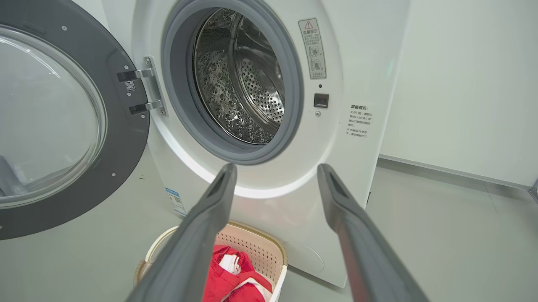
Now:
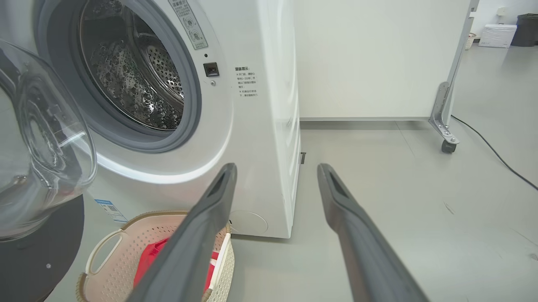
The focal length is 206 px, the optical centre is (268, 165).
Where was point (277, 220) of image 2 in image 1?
[333, 263]
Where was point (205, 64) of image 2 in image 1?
[316, 94]
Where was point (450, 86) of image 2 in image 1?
out of view
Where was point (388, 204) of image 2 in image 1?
[464, 280]
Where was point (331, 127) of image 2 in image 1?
[403, 169]
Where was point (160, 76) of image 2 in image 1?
[246, 88]
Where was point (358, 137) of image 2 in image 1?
[435, 188]
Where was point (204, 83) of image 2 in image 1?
[308, 111]
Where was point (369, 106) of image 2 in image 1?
[457, 158]
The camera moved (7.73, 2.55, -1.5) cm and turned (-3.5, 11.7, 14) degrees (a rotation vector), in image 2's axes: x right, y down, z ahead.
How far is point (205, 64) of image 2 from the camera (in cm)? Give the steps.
In image 1: (316, 94)
Lens distortion: small
Without the rotation = (316, 94) rotated by (3.5, -11.7, -14) degrees = (254, 77)
Shift in x = 254 − 205 = 49 px
Pixels from centre = 254 − 268 = -14 px
Depth = (focal length × move right − pixels from centre × move ahead) ÷ shift = (206 × 7.73 − (-14) × (-1.5)) ÷ 49 = (1592.38 − 21) ÷ 49 = 1571.38 ÷ 49 = 32.1 cm
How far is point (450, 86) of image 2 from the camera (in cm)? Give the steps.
In image 1: out of view, so can't triangulate
Depth by eye ≈ 75.3 cm
